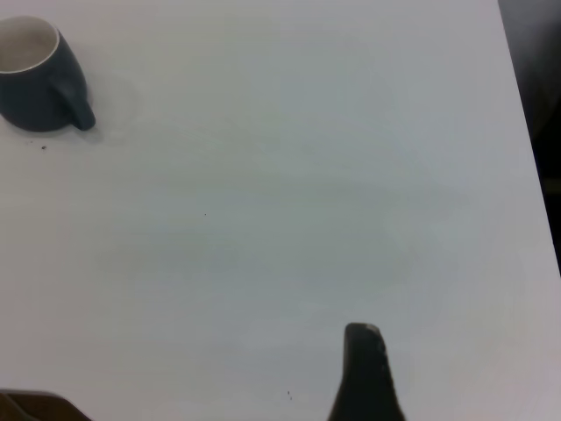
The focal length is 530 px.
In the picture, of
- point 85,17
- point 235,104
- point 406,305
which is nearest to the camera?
point 406,305

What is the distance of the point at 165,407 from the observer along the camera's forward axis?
0.439 meters

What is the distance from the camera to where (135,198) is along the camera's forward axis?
53.1 cm

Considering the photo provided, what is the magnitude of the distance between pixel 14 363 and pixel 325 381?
262mm

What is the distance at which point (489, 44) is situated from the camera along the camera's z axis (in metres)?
0.642

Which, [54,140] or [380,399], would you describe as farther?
[54,140]

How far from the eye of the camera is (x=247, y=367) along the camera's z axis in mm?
455

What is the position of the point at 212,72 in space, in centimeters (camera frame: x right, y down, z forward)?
(-7.2, -16.3, 61.1)

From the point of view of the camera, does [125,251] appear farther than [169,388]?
Yes

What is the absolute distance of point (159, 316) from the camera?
1.556 feet

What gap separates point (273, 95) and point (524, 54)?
583mm

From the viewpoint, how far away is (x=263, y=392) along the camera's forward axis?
0.446 m

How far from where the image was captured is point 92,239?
0.509m

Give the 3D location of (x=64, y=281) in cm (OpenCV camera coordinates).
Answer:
(-19.2, 6.0, 48.8)

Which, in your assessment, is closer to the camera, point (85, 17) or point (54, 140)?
point (54, 140)

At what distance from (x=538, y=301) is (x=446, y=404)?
13.3 cm

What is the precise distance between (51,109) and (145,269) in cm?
18.9

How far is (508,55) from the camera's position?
24.94 inches

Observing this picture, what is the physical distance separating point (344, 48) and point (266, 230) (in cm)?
25.8

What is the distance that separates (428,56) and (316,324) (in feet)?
1.159

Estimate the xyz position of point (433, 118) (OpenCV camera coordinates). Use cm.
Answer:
(17.3, -10.5, 58.7)

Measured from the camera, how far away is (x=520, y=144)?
573 millimetres

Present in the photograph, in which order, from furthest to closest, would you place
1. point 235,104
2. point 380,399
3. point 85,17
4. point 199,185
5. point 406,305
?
point 85,17, point 235,104, point 199,185, point 406,305, point 380,399
